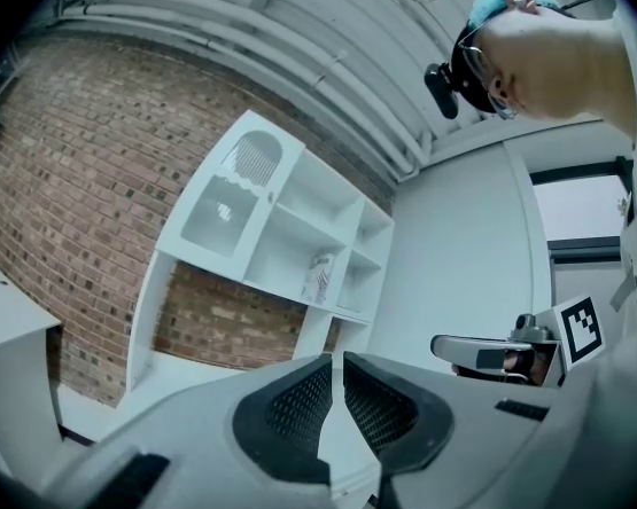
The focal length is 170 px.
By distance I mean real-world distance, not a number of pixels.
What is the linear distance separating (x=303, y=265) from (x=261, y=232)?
1.320 feet

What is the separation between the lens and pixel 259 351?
0.83 metres

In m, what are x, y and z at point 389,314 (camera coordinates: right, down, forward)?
(0.508, 0.429, 1.141)

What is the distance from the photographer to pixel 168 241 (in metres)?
0.44

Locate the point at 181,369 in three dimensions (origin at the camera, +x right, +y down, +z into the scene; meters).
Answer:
(-0.611, 0.491, 0.566)

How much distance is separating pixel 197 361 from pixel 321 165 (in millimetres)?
1127

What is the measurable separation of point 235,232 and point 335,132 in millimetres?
1228

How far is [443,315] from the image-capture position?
0.84 m

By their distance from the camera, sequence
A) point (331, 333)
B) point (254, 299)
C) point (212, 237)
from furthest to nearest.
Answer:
point (331, 333), point (254, 299), point (212, 237)

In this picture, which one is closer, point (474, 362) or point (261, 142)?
point (474, 362)

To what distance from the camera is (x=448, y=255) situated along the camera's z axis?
3.177 feet

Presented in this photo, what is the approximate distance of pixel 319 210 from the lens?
1.04 m

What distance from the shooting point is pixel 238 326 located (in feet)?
2.62

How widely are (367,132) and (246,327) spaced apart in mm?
1473

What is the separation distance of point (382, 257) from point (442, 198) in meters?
0.76

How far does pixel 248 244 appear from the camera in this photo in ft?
1.87

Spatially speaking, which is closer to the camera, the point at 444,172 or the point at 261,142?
the point at 261,142

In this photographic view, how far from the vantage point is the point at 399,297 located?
1133 millimetres

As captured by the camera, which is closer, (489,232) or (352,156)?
(489,232)

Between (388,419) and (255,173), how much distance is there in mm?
719

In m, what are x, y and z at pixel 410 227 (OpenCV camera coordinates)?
(0.746, -0.230, 1.315)

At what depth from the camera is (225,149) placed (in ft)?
1.81

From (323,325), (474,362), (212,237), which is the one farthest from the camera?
(323,325)
